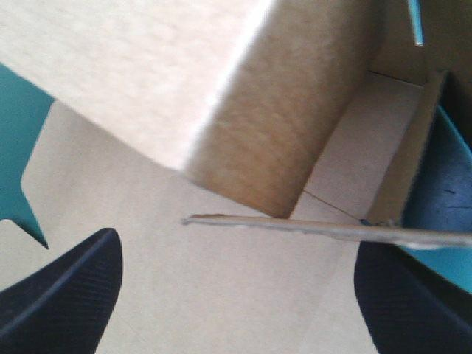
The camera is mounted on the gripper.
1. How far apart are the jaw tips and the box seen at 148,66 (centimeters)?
around 6.7 cm
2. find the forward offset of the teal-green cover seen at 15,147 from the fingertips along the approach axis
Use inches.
around 12.6 in
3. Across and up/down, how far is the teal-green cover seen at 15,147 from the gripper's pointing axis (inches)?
left: 10.6 in, then down: 2.8 in
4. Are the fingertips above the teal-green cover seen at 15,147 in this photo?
no
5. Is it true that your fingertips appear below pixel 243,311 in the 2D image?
no
